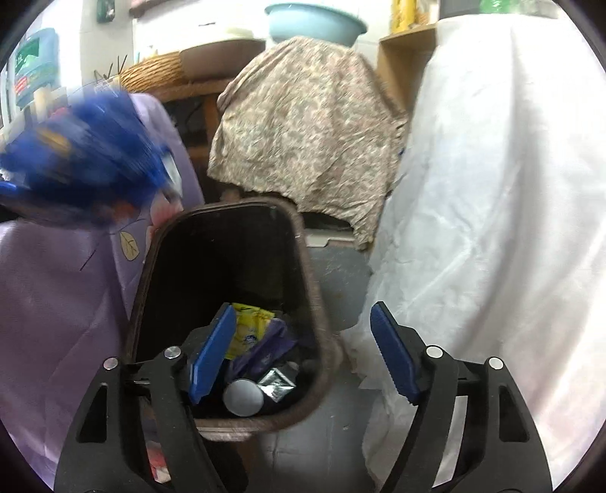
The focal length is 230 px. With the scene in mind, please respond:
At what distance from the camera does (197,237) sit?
13.61 inches

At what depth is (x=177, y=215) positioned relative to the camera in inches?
12.36

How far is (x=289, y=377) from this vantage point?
318 millimetres

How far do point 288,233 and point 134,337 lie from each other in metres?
0.237

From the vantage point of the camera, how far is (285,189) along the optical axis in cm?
76.3

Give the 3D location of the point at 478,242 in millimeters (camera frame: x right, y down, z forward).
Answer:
(227, -3, 241)

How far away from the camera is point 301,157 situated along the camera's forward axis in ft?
2.170

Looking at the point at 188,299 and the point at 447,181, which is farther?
the point at 188,299

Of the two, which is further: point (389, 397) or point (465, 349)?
point (389, 397)

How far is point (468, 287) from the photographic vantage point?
251 mm

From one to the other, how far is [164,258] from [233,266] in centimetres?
14.3

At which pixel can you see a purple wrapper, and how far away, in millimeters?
(265, 347), 400 millimeters

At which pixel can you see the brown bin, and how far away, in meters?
[307,273], 0.242 meters

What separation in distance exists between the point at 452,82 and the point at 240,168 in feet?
2.078

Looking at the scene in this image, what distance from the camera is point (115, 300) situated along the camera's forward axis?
0.574 feet

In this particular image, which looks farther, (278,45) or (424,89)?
(278,45)

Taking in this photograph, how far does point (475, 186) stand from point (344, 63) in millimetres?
490

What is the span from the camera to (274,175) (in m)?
0.726

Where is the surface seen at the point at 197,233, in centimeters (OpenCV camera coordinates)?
(-16.8, -1.9, 34.2)
